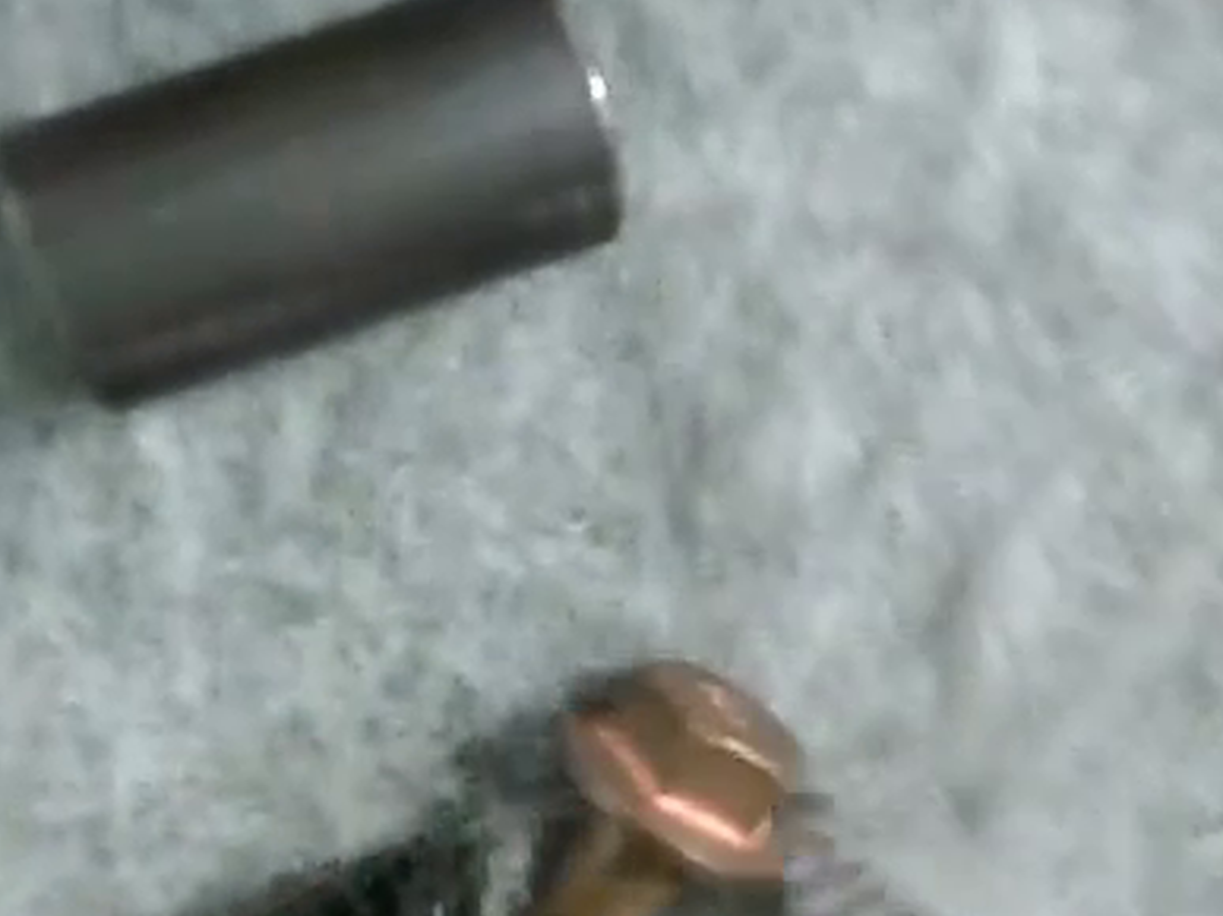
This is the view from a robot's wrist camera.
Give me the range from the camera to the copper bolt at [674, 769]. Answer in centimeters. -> I'd estimate 10.6 cm.
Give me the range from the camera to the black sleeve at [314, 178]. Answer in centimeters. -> I'd estimate 8.6 cm.
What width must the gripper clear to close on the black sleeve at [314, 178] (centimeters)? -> Maybe 1.7 cm.
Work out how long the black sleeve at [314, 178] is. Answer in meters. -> I make the black sleeve at [314, 178] about 0.035 m.
